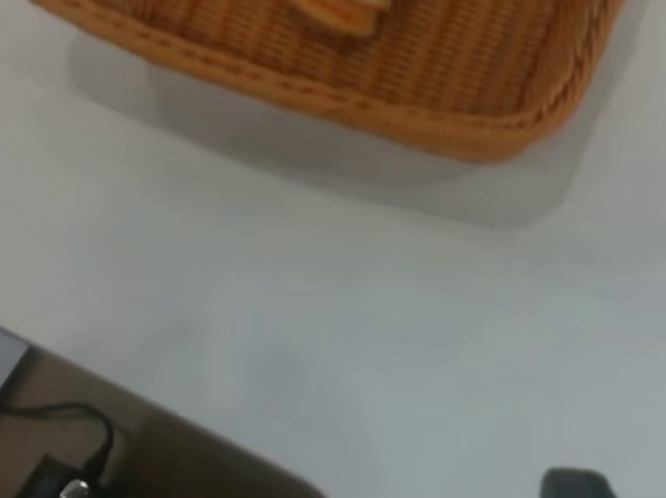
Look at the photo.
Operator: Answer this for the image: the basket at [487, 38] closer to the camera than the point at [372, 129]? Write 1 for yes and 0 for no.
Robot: 0
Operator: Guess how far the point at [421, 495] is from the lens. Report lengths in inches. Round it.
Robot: Around 18 in.
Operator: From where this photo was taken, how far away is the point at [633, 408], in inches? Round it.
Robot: About 19 in.
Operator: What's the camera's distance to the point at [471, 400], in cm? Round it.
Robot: 48 cm, roughly.
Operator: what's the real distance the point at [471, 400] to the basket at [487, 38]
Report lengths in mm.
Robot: The distance is about 202 mm.
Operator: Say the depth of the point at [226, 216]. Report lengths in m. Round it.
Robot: 0.54 m.
